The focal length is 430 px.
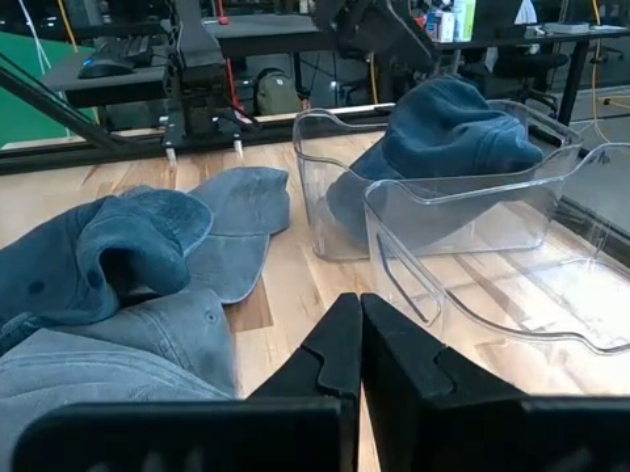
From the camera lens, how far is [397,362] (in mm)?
68

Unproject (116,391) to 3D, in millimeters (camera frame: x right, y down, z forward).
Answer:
(-88, 69, 190)

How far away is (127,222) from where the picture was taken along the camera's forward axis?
10.37 inches

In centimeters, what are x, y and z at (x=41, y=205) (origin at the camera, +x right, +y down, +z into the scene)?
(-35.7, -4.0, 55.9)

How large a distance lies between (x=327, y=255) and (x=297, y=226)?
0.072m

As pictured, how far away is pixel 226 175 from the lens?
1.421 feet

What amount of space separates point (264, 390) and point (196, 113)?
27.12 inches

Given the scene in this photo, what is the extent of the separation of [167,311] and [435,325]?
19.2 centimetres

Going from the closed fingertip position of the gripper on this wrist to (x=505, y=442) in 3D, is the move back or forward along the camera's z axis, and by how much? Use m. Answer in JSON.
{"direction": "back", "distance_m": 0.072}

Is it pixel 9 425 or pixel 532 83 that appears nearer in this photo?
pixel 9 425

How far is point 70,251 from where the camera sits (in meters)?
0.270

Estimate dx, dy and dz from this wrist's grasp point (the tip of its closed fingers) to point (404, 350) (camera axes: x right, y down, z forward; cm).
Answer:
(0.2, 0.1, -3.7)

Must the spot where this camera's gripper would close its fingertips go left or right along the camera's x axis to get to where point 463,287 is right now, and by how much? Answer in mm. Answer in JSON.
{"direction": "right", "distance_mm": 116}

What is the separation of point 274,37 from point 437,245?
3.793ft

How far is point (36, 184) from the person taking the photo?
62.4 cm

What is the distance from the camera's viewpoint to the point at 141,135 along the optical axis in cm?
74.8

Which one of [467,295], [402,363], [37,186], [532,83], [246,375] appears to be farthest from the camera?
[532,83]

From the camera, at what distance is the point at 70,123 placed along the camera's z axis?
2.122ft

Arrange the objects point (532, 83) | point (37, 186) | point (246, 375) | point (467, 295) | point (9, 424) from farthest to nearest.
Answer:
point (532, 83) > point (37, 186) > point (467, 295) > point (246, 375) > point (9, 424)

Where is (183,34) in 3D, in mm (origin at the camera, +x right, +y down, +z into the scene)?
(-189, -289, 610)

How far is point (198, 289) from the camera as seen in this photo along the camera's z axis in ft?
1.065

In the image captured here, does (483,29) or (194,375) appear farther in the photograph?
(483,29)

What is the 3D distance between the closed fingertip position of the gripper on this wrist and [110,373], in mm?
151

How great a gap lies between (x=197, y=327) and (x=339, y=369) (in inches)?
8.85

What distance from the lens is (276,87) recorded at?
2.895m

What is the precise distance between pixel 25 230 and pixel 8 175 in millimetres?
229

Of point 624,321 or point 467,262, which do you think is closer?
point 624,321
